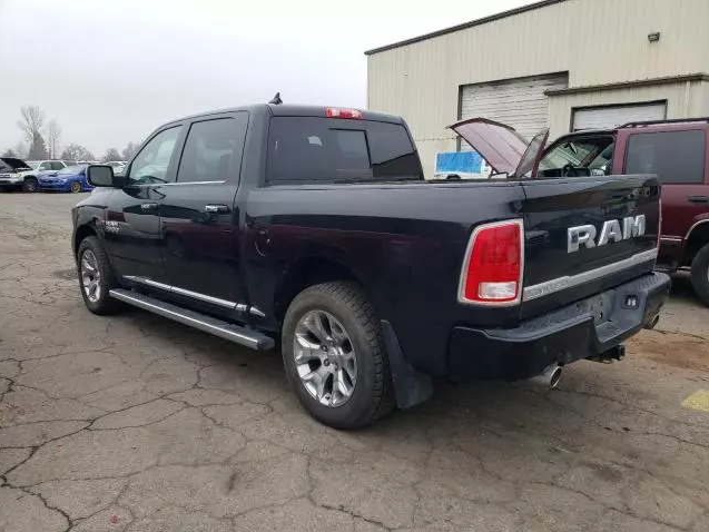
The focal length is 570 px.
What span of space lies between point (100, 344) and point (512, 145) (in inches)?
156

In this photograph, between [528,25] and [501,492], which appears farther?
[528,25]

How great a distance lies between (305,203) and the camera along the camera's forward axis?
127 inches

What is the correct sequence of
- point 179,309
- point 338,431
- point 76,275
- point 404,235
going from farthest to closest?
point 76,275, point 179,309, point 338,431, point 404,235

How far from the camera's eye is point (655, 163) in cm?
622

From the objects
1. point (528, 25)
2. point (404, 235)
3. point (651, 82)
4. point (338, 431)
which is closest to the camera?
point (404, 235)

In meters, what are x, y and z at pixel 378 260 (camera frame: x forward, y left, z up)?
(2.81, -0.12, 0.02)

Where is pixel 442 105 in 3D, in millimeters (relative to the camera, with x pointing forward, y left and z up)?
(18487, -2860, 5231)

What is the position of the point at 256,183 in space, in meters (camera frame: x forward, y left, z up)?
(3.65, 0.63, 0.53)

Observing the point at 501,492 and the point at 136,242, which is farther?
the point at 136,242

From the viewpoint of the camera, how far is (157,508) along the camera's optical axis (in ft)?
8.32

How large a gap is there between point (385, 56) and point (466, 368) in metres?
19.3

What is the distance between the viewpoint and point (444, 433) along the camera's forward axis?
327 cm

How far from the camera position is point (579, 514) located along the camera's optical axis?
2499 mm

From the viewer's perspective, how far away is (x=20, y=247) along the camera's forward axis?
35.3 feet

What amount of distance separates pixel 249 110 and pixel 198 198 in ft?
2.32

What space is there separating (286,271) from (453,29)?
16.7 m

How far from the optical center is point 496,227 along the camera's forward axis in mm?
2424

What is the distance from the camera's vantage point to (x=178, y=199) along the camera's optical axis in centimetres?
420

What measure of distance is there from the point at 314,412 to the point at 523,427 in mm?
1230

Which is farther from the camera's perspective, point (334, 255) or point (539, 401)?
point (539, 401)

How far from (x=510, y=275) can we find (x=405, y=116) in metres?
18.4

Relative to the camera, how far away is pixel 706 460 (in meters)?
2.95
